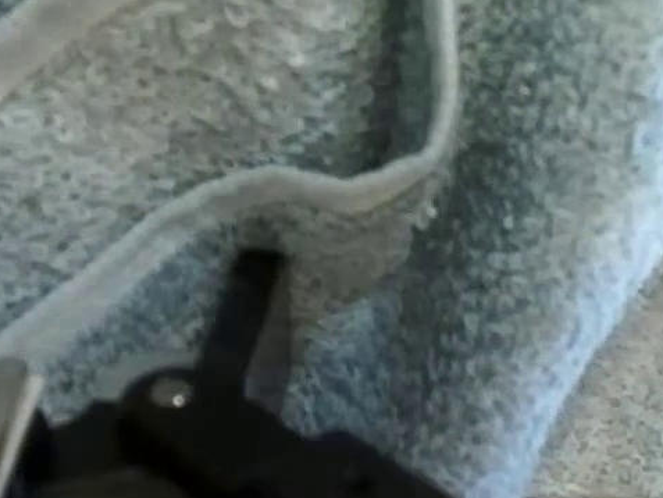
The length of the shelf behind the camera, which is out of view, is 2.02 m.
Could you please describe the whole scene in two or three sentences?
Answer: This is a close, slightly blurry view of a greyish, fluffy cloth with a pale edge that curves across it. A black mechanical part, with a shiny round fastener on it, reaches in from the bottom of the picture. A speckled, beige-grey surface shows in the lower right corner.
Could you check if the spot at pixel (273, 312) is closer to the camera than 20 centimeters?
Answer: yes
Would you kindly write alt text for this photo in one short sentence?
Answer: A black gripper reaches toward a soft grey cloth with a pale, wavy edge.
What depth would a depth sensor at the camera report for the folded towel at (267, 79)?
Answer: 13.5 centimeters
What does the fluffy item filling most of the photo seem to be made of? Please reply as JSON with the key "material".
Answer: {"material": "fabric"}
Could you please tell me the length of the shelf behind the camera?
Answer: It is 2.02 m.
